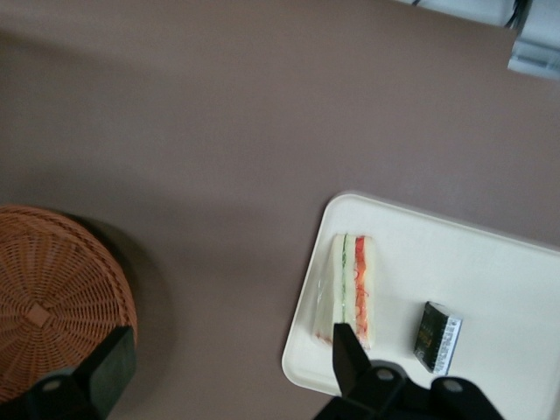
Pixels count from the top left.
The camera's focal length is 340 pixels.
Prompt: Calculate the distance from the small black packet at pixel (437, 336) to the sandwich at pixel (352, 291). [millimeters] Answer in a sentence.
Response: From the small black packet at pixel (437, 336) to the sandwich at pixel (352, 291) it is 125 mm.

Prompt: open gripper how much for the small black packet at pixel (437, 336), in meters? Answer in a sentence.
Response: Edge to edge, the small black packet at pixel (437, 336) spans 0.048 m.

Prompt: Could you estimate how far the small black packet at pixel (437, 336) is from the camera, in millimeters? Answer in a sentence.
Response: Along the camera's viewing axis, the small black packet at pixel (437, 336) is 406 mm out.

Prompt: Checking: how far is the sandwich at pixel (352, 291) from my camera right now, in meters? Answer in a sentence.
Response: The sandwich at pixel (352, 291) lies at roughly 0.383 m from the camera.

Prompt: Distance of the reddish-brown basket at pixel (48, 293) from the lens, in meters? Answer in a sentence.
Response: From the viewpoint of this photo, the reddish-brown basket at pixel (48, 293) is 0.442 m away.

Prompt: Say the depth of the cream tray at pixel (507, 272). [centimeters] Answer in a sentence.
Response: Looking through the camera, the cream tray at pixel (507, 272) is about 44.4 cm away.

